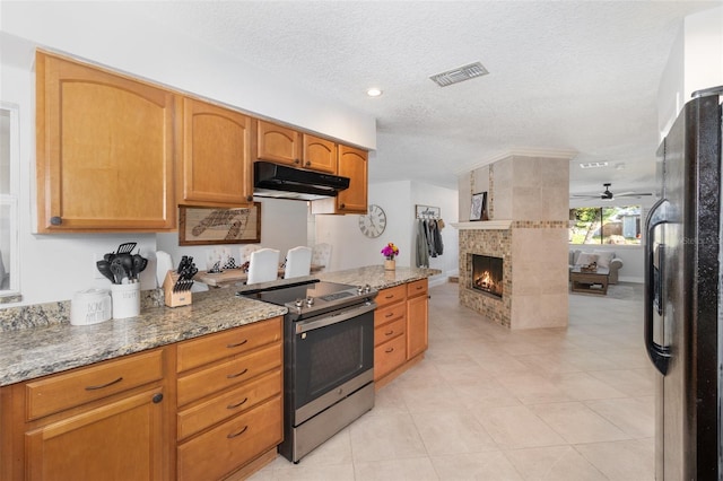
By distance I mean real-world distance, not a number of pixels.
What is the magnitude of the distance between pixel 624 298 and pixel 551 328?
118 inches

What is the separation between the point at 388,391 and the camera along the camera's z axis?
9.00 feet

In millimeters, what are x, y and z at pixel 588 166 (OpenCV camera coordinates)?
(3564, -1164, 5297)

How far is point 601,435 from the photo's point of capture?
2135 mm

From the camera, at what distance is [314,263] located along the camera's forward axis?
578 cm

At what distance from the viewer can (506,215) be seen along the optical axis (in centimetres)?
447

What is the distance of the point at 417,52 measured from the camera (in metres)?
1.97

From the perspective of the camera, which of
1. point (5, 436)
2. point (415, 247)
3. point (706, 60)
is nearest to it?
point (5, 436)

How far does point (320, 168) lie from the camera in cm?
265

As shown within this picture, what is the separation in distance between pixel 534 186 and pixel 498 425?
10.6ft

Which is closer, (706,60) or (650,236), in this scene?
(650,236)

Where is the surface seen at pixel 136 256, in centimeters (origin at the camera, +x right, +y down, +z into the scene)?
(-116, 8, 173)

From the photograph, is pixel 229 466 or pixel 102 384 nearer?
pixel 102 384

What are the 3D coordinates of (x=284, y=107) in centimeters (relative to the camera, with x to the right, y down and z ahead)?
(-54, -92, 233)

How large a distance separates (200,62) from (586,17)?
79.8 inches

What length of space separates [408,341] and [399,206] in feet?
14.0

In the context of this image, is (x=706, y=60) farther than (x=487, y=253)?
No

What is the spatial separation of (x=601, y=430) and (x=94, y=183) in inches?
127

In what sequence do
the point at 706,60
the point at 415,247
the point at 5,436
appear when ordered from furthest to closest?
the point at 415,247, the point at 706,60, the point at 5,436

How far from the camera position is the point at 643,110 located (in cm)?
290

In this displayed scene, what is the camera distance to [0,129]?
1538mm

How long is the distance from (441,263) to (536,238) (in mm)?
3537

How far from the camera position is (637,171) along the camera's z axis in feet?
18.6
